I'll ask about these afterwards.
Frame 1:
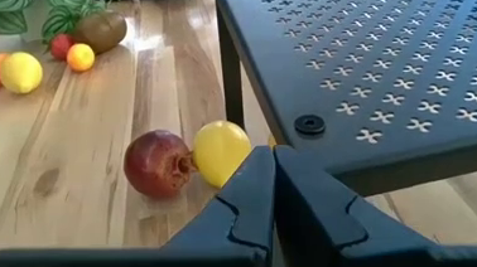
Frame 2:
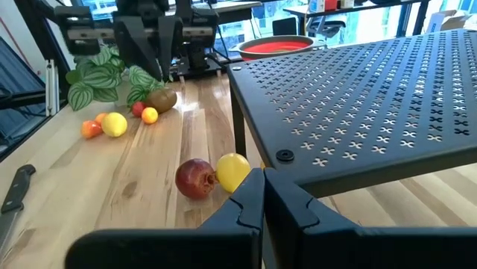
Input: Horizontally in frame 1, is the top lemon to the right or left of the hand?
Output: Left
